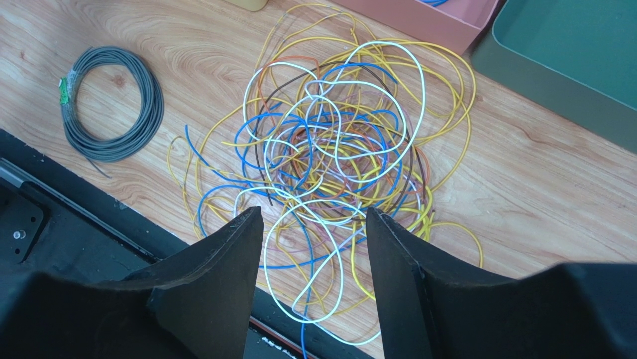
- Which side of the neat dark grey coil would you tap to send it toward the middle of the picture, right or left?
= left
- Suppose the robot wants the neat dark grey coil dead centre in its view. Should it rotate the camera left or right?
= left
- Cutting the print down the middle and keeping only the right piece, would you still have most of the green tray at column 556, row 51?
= yes
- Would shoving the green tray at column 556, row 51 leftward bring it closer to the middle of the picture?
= yes
